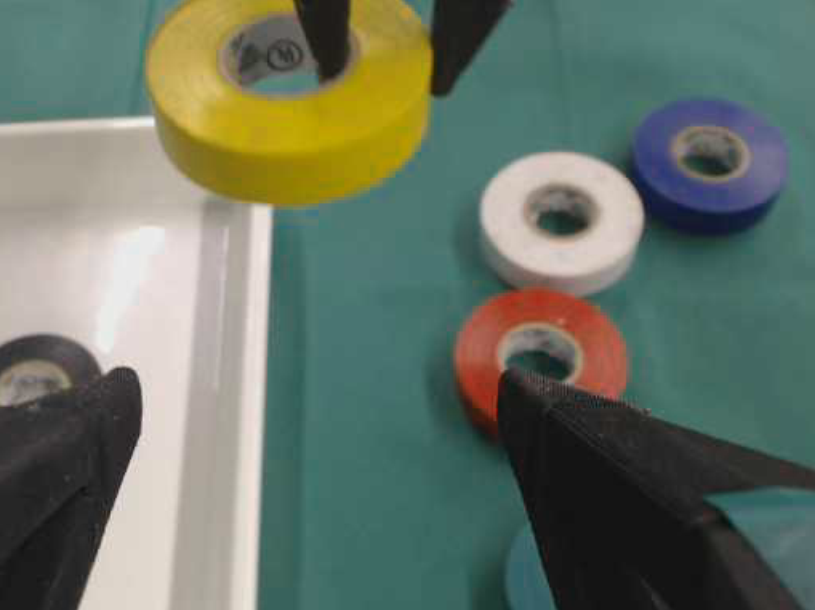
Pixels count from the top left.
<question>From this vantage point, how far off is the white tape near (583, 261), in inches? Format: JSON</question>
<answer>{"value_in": 18.5}</answer>
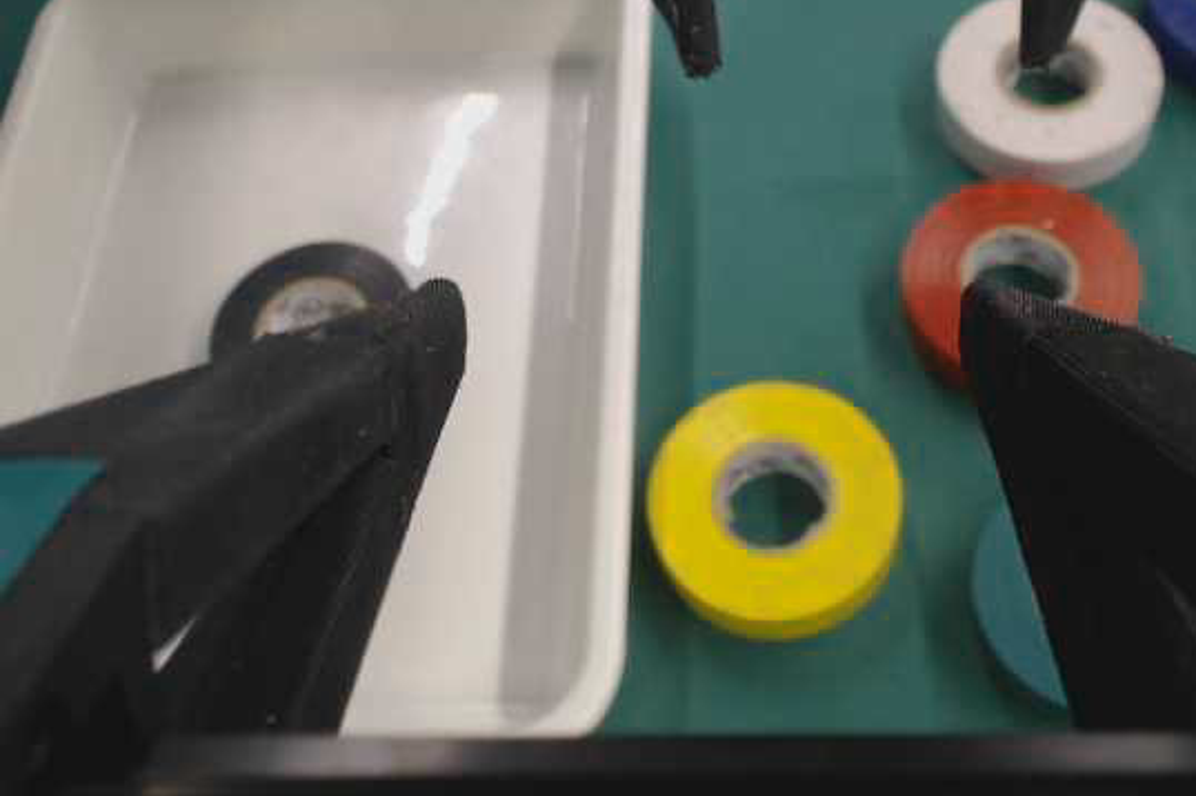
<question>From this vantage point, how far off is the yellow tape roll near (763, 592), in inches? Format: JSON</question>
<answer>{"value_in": 15.6}</answer>
